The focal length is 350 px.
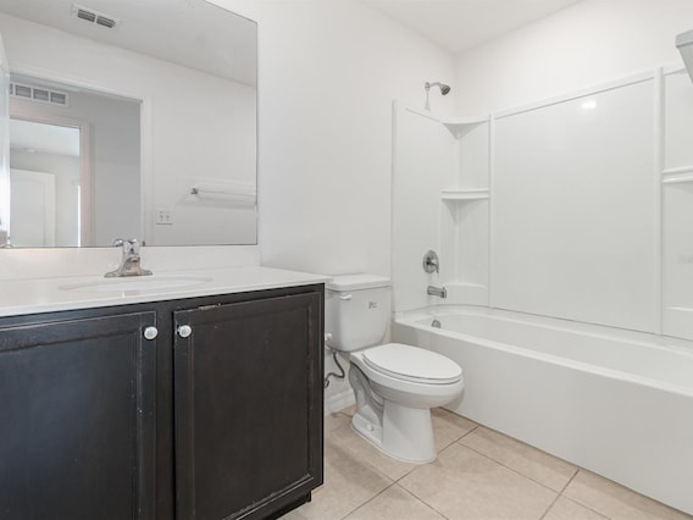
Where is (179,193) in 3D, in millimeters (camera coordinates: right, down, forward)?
(-733, -292, 1514)

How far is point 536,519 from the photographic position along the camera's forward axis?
1.33 metres

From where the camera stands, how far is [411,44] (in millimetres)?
2493

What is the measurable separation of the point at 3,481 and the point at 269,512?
76cm

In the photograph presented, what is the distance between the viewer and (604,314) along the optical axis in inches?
86.6

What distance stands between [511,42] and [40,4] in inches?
107

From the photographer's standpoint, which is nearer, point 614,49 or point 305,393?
point 305,393

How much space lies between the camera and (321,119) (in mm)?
1981

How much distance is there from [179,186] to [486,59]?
2466mm

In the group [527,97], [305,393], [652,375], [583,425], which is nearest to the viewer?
[305,393]

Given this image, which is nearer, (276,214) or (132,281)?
(132,281)

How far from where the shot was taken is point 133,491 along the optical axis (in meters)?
0.89

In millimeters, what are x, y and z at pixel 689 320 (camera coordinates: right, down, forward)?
(1769, 311, 1901)

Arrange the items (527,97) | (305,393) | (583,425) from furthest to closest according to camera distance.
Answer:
(527,97), (583,425), (305,393)

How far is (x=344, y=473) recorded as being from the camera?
1.58 m

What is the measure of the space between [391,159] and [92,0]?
169cm

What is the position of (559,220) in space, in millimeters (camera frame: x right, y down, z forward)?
(1388, -261, 2371)

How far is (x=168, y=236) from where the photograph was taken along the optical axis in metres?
1.47

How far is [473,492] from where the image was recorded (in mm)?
1477

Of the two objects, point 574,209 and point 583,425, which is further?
point 574,209

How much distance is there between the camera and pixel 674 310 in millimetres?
1951

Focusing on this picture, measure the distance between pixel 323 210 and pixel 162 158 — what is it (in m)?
0.86

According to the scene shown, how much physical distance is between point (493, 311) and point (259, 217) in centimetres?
191
